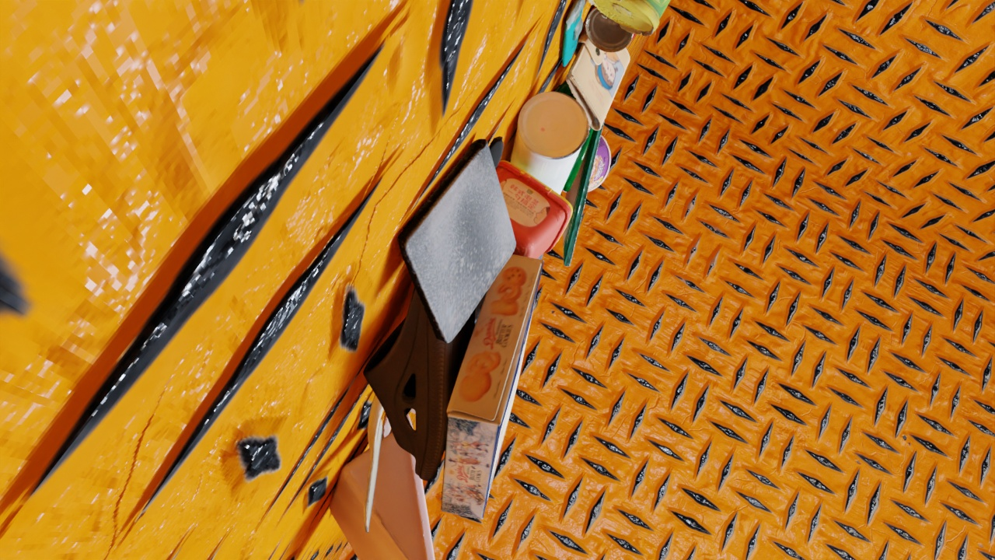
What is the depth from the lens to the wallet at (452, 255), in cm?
51.3
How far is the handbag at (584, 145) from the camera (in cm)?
87.3
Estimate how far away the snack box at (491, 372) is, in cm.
65.7
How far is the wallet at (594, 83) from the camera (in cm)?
79.8
